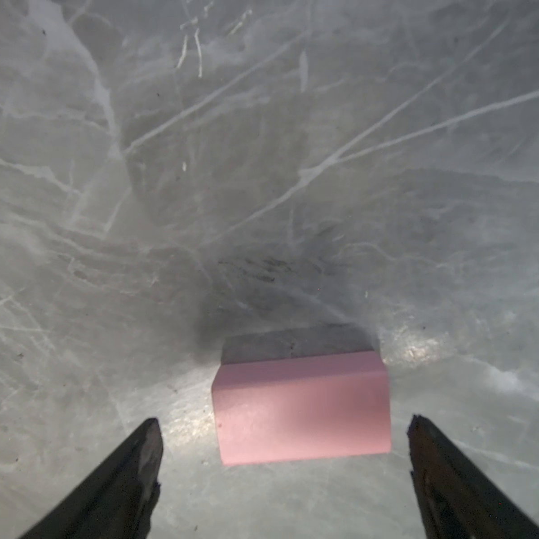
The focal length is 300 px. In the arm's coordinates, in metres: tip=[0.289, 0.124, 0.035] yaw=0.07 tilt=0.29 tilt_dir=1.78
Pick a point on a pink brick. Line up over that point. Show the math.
Pink brick: at (301, 409)
Where the gripper would land: (284, 415)
Offset right in the image: about 0.005 m
Offset up in the image: about 0.002 m
Image right, in the arm's axes = (cos(yaw), sin(yaw)) = (cos(0.07), sin(0.07)) = (0.998, 0.070)
Image up, in the arm's axes = (-sin(yaw), cos(yaw)) = (-0.070, 0.998)
Move = offset right * image right + offset up * image up = 0.005 * (0.998, 0.070) + 0.002 * (-0.070, 0.998) = (0.005, 0.002) m
Goal = tip + move = (0.289, 0.124) + (0.005, 0.002) = (0.294, 0.126) m
Length of the move = sqrt(0.005^2 + 0.002^2) = 0.005 m
Lined up before moving (within 0.02 m)? 0.005 < 0.02, so yes
